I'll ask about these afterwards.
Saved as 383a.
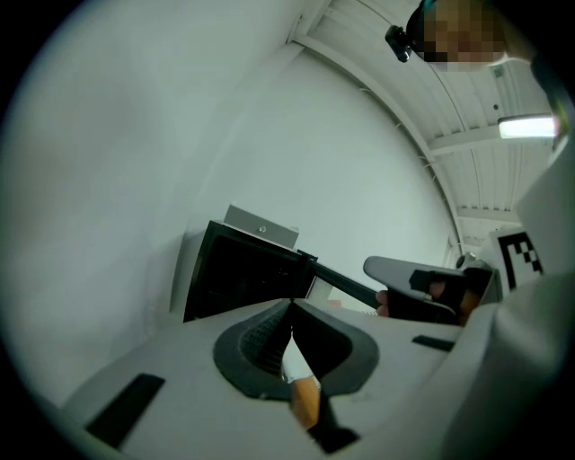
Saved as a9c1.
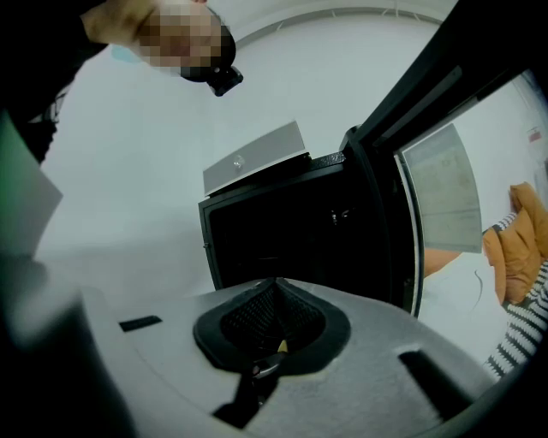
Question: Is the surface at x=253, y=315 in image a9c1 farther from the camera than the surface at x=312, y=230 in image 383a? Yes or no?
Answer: no

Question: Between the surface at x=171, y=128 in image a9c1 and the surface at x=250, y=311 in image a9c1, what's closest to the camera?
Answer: the surface at x=250, y=311 in image a9c1

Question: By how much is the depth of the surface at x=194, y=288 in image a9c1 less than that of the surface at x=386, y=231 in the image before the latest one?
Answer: 57.8 centimetres

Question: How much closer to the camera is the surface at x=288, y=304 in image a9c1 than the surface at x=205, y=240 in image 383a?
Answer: 27.9 centimetres

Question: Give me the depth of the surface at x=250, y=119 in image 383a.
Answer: 66.5 centimetres

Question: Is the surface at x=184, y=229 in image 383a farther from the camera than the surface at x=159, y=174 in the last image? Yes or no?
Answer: yes

